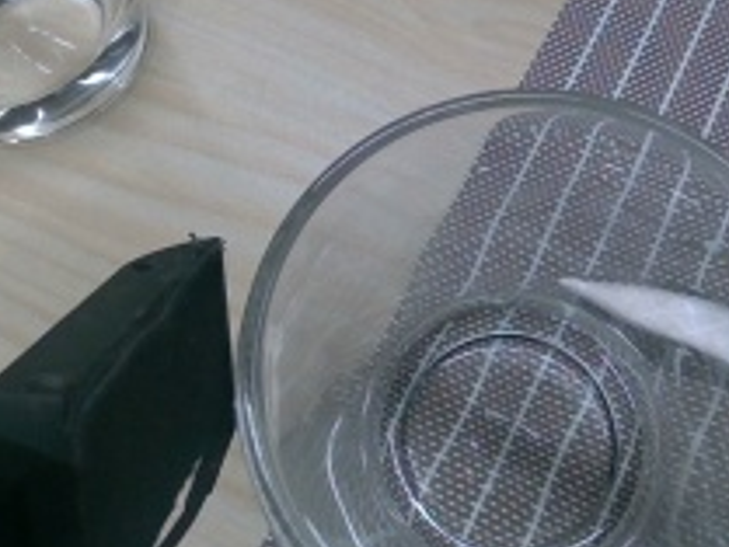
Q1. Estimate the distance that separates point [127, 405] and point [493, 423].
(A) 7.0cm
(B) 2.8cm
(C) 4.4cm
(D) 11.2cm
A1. (D)

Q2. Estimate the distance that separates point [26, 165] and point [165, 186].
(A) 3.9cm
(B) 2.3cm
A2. (A)

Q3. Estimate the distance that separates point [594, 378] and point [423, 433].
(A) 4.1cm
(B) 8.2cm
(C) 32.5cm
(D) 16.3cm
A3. (A)

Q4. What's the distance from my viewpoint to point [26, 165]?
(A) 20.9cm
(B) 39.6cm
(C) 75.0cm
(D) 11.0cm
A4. (A)

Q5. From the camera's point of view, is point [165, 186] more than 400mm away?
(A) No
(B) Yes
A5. (A)

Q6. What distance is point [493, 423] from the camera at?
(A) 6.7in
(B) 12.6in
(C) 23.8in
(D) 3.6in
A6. (A)

